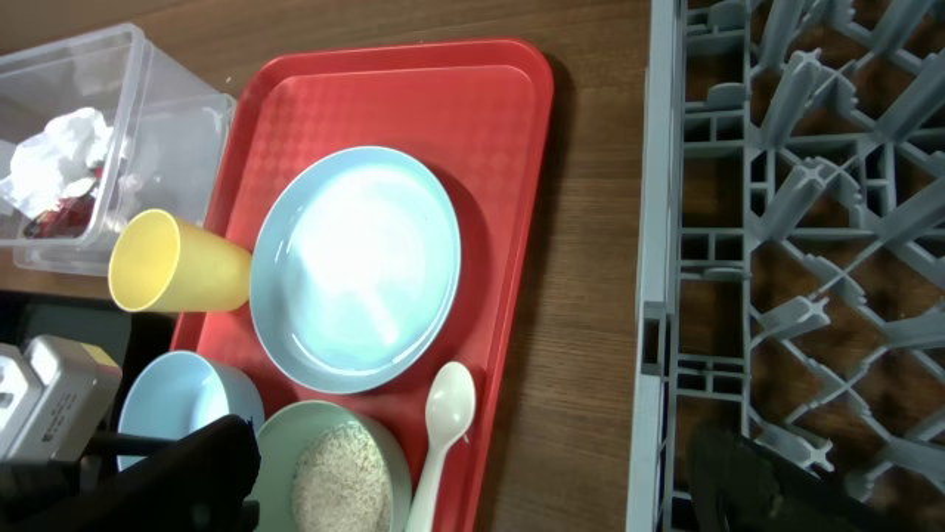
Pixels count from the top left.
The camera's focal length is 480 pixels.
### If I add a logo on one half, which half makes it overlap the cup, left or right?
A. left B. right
A

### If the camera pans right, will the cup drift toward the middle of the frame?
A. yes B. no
B

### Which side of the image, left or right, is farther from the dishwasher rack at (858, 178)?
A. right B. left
B

